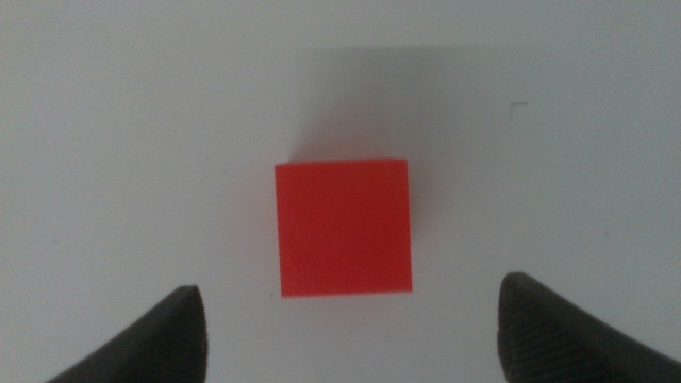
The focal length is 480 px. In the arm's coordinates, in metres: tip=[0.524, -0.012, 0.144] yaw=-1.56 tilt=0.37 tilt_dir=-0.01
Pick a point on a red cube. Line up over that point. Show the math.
Red cube: pixel (342, 197)
Going straight down, the gripper lands at: (354, 267)
Offset right in the image: about -0.004 m
Offset up in the image: about 0.026 m
Image right, in the arm's axes = (cos(yaw), sin(yaw)) = (cos(-1.56), sin(-1.56)) = (0.011, -1.000)
Image up, in the arm's axes = (-sin(yaw), cos(yaw)) = (1.000, 0.011)
Move = offset right * image right + offset up * image up = -0.004 * (0.011, -1.000) + 0.026 * (1.000, 0.011) = (0.026, 0.004) m
Target = tip + move = (0.524, -0.012) + (0.026, 0.004) = (0.550, -0.008) m
Distance to move = sqrt(0.026^2 + 0.004^2) = 0.026 m
Lined up before moving (within 0.02 m)? 0.026 >= 0.02, so no
